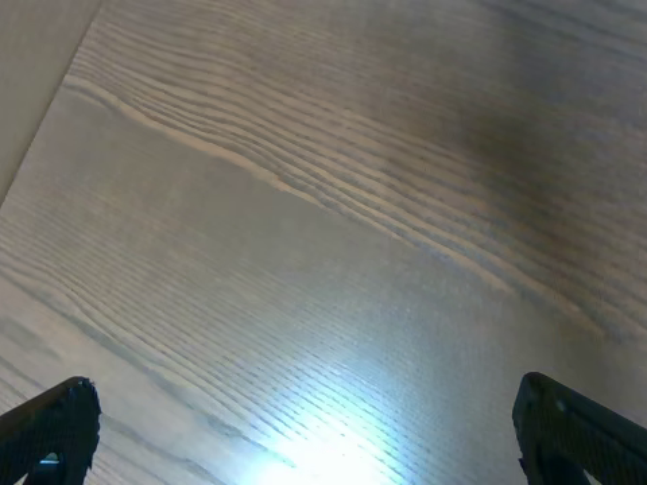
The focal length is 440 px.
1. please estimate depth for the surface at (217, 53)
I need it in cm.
38.8 cm
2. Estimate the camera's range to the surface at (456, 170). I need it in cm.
34.0 cm
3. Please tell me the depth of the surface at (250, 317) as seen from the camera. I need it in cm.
35.2 cm
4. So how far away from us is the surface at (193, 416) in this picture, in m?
0.350 m
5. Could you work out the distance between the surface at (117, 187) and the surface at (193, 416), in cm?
21.2 cm
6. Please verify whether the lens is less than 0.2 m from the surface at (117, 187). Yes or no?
no
